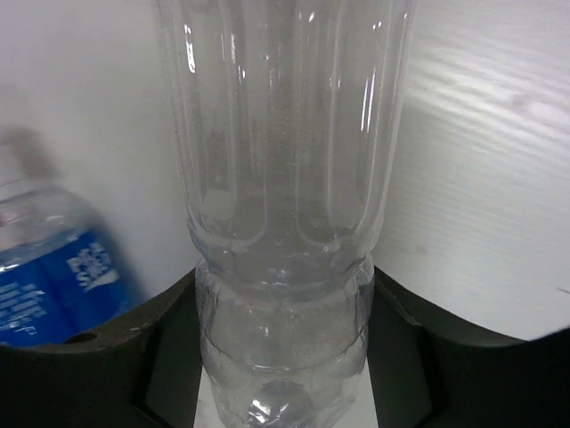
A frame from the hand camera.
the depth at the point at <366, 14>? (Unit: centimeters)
Somewhere near 11.4 centimeters.

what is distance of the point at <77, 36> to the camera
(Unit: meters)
The depth is 0.139 meters.

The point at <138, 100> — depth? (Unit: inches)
It's roughly 5.7 inches from the lens.

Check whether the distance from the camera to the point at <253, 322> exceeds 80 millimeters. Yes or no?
Yes.

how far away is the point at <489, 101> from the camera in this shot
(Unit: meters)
Approximately 0.120 meters.

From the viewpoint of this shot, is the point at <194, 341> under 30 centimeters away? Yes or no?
Yes.

